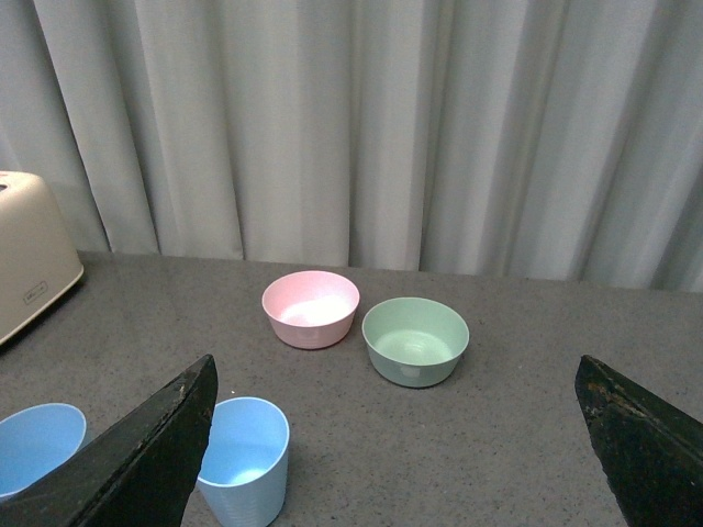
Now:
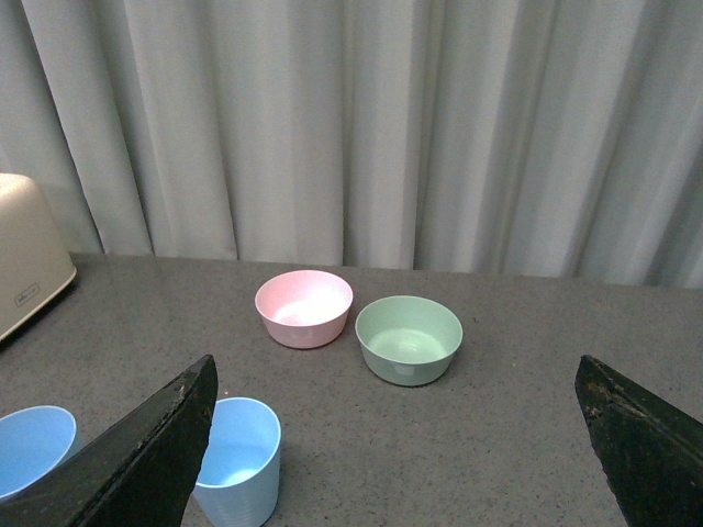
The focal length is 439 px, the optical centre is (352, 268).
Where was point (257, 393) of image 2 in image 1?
[264, 393]
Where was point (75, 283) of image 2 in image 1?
[82, 282]
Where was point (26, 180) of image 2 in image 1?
[36, 179]
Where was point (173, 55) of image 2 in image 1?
[182, 56]
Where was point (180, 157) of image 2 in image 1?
[188, 157]
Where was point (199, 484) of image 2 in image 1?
[208, 483]
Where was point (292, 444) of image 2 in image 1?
[299, 444]
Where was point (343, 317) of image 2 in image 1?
[349, 318]
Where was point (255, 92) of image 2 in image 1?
[263, 93]
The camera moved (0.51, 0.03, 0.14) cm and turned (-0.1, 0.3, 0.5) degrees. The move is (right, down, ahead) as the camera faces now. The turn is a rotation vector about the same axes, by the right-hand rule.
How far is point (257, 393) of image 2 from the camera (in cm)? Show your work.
In image 1: (264, 393)
Lens distortion: small
Corrected for the turn = (264, 393) rotated by (0.1, -0.3, -0.5) degrees = (263, 393)
Shift in x = 263 - 257 = 6 px, too small to triangulate
Estimated depth ~ 46.0 cm
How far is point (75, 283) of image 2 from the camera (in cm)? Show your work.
In image 1: (82, 282)
Lens distortion: small
Corrected for the turn = (82, 282) rotated by (0.1, -0.3, -0.5) degrees = (79, 284)
Shift in x = 79 - 75 = 4 px, too small to triangulate
Estimated depth ~ 64.2 cm
